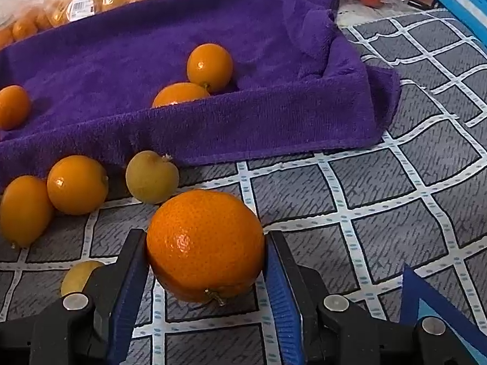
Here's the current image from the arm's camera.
[INFO] Euclidean the yellowish fruit @ (152, 177)–the purple towel-lined tray @ (301, 90): 8.4cm
[INFO] true width of the yellowish fruit @ (152, 177): 2.7cm
[INFO] depth to the purple towel-lined tray: 15.8cm
